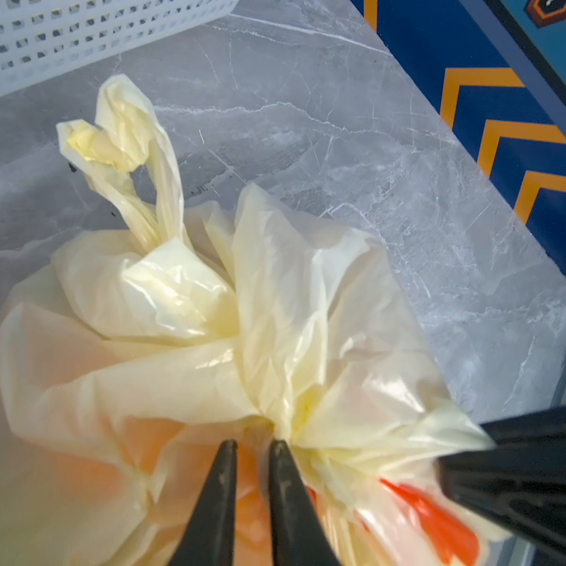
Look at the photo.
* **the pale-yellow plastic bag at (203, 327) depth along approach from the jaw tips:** 2.3 cm.
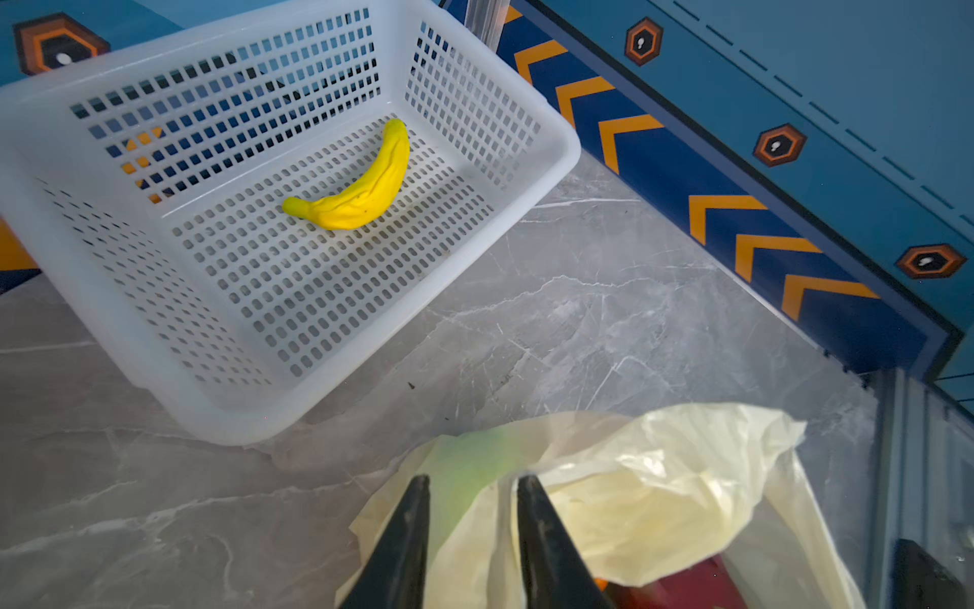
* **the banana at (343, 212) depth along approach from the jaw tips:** 24.7 cm.
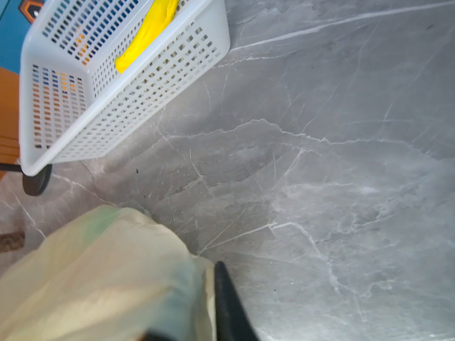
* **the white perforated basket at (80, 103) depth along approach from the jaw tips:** 32.1 cm.
